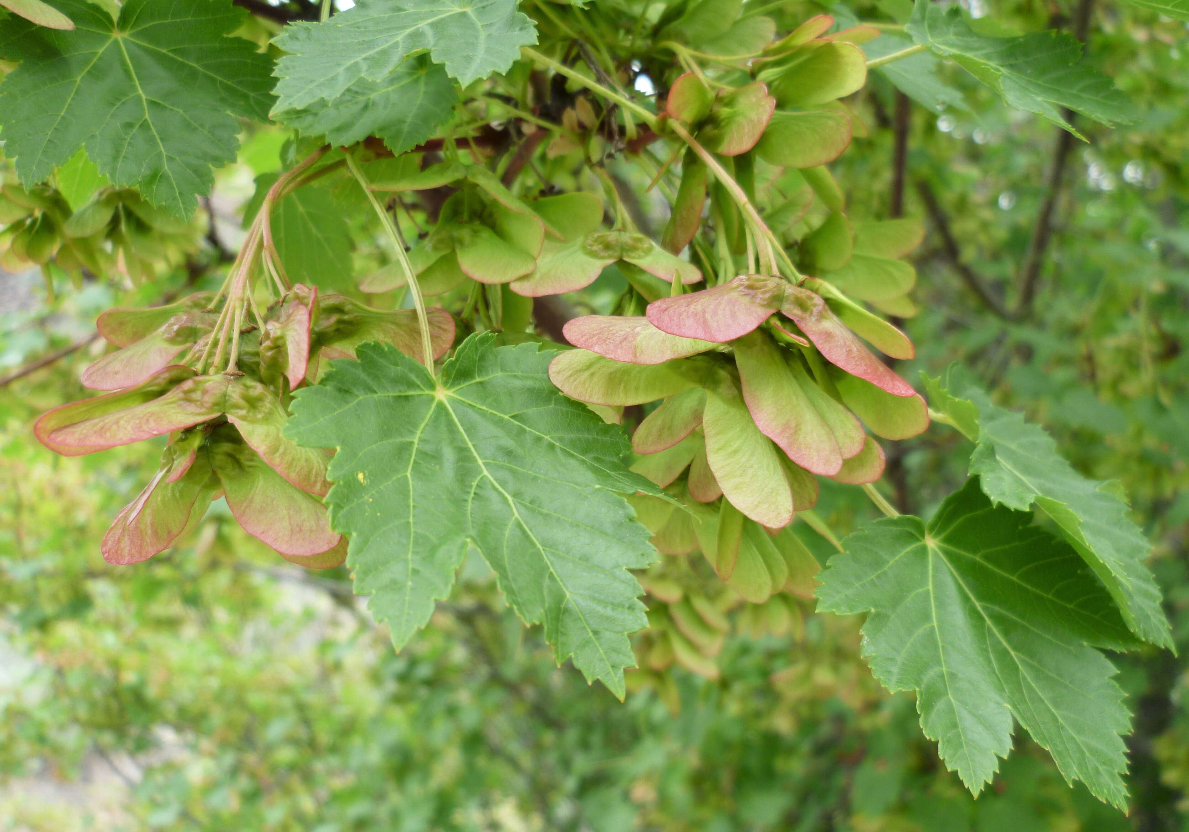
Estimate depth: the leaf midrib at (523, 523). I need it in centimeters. about 22.6 cm
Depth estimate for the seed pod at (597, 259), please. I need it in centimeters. about 25.1 cm
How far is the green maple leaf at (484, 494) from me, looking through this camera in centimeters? about 23.1 cm
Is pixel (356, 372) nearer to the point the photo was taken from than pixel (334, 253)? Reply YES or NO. YES
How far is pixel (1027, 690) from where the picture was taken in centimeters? about 25.2 cm
